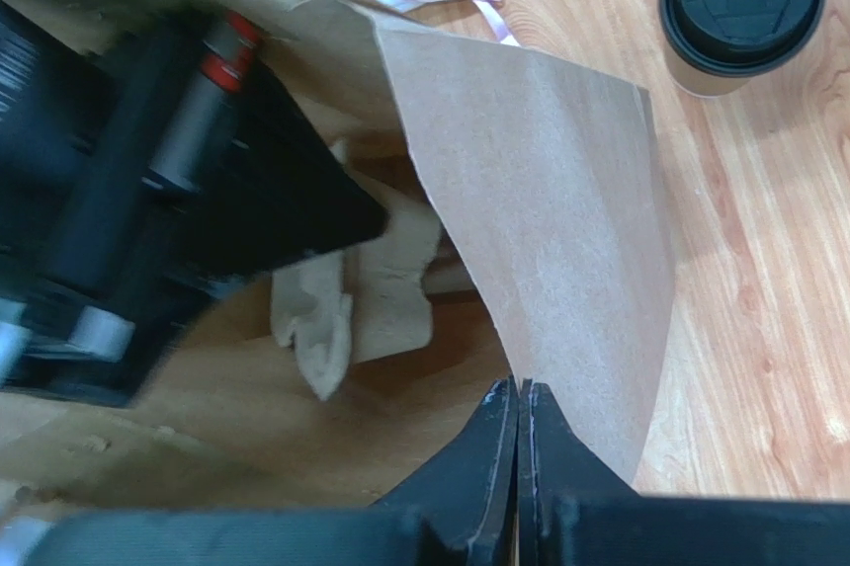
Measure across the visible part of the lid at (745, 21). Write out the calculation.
Real size ≈ 8.3 cm
Opposite edges: (663, 21), (816, 21)
Apparent size = 816 - 663 = 153 px
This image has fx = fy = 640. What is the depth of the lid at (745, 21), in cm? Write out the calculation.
Depth = focal length · real size / apparent size = 640 · 8.3 / 153 = 34.7 cm
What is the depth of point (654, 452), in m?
0.46
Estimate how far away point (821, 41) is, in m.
0.44
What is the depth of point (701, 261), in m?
0.45
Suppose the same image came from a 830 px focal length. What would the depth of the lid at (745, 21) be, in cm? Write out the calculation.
Depth = focal length · real size / apparent size = 830 · 8.3 / 153 = 45.0 cm
